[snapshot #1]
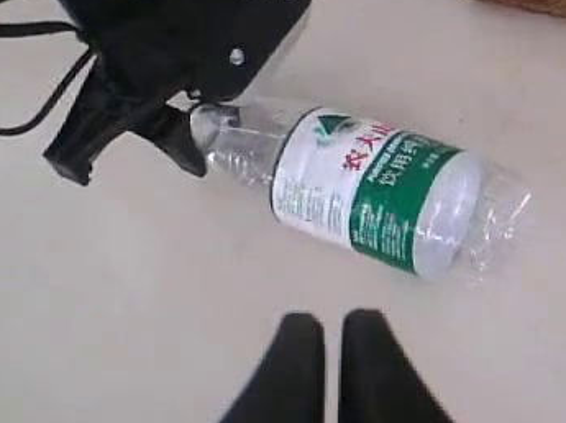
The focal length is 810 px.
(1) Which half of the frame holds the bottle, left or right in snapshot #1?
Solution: Right.
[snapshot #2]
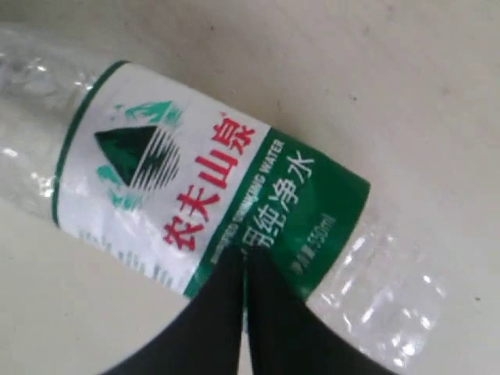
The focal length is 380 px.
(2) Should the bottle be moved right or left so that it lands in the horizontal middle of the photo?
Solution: Right.
